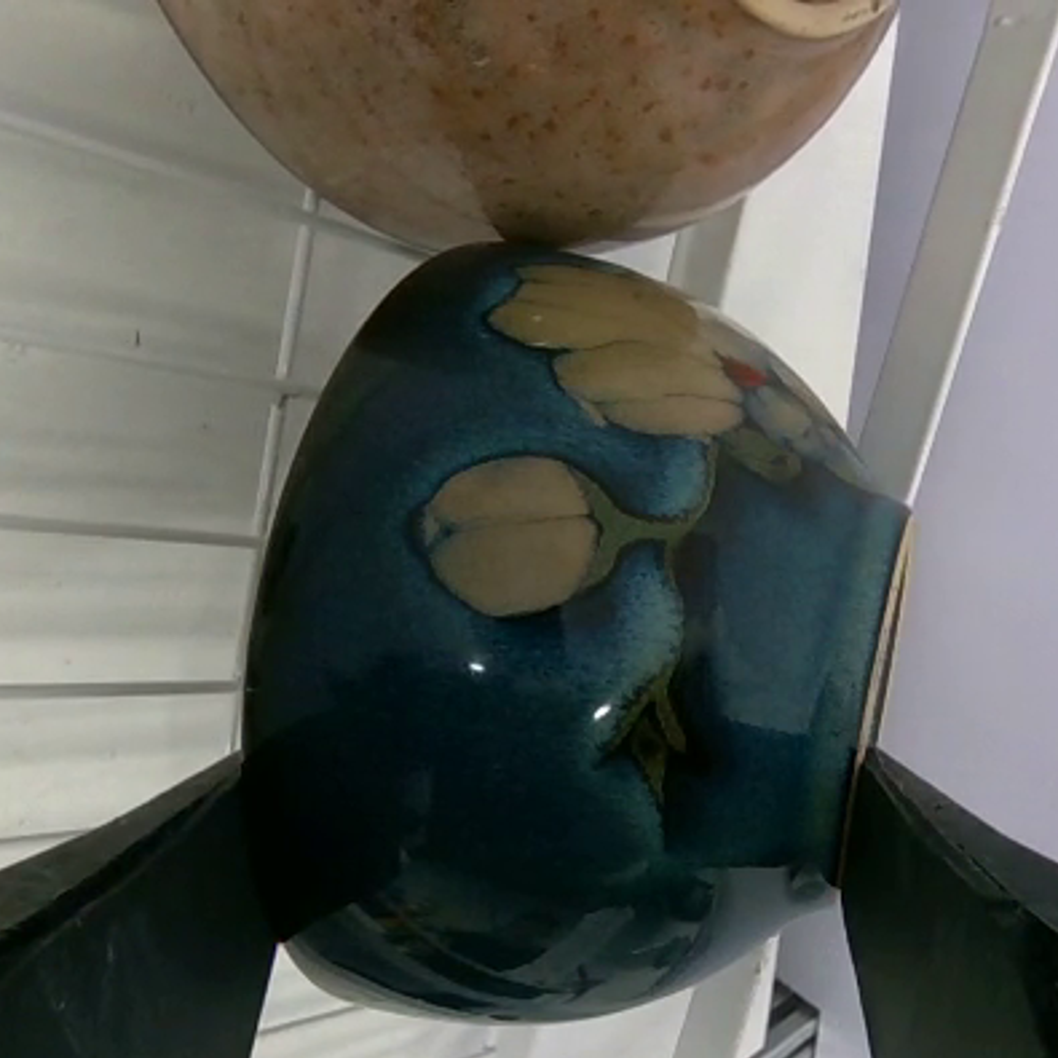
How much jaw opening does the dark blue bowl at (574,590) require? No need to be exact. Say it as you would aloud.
seventy-four millimetres
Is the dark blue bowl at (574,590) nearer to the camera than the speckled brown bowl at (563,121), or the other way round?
the dark blue bowl
